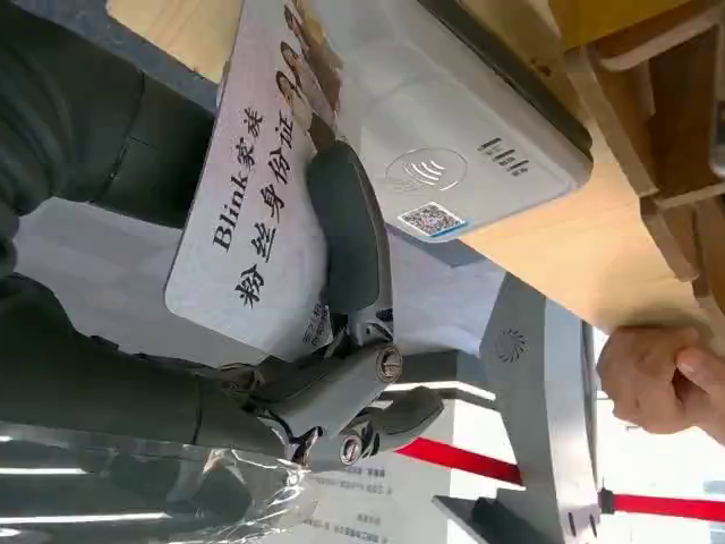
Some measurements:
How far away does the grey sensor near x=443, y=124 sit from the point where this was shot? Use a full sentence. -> Looking through the camera, the grey sensor near x=443, y=124 is about 16.4 centimetres away.
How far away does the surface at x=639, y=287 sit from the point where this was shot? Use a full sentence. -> Looking through the camera, the surface at x=639, y=287 is about 32.0 centimetres away.
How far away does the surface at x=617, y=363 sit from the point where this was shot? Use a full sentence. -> Looking through the camera, the surface at x=617, y=363 is about 39.1 centimetres away.
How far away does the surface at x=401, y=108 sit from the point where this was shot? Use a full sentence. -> Looking through the camera, the surface at x=401, y=108 is about 16.1 centimetres away.
